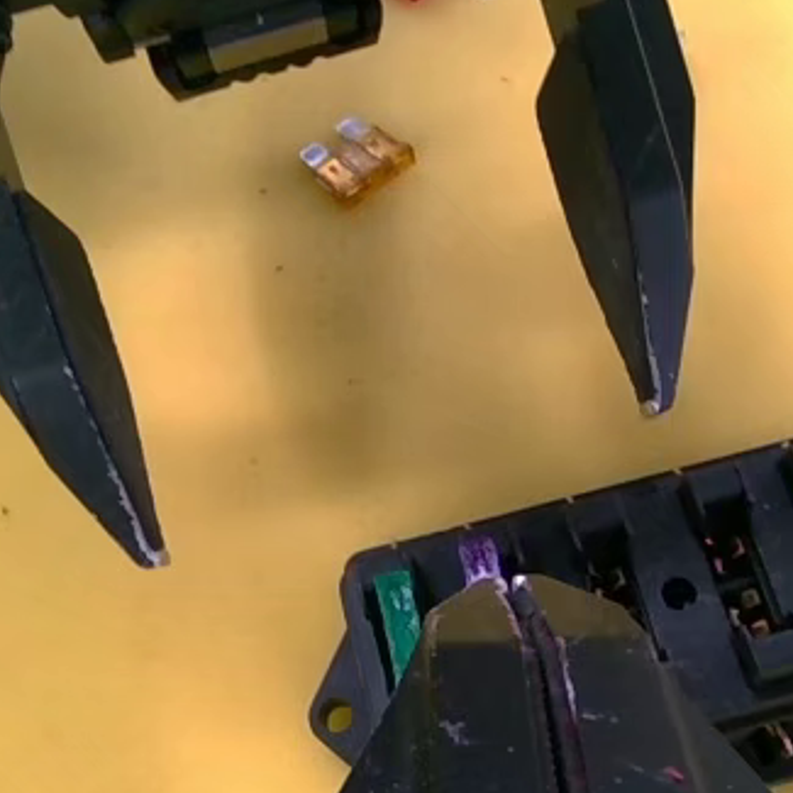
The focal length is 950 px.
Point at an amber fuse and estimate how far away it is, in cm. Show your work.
Location: (359, 167)
Edges: (323, 182), (388, 134)
Size in the image = sqrt((388 - 323)^2 + (182 - 134)^2) = 81 px
Physical size: about 1.7 cm
Distance = focal length * physical size / size in the image = 950 * 1.7 / 81 = 19.9 cm
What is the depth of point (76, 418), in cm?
12.0
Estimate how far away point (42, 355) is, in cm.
12.0
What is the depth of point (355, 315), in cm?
17.9
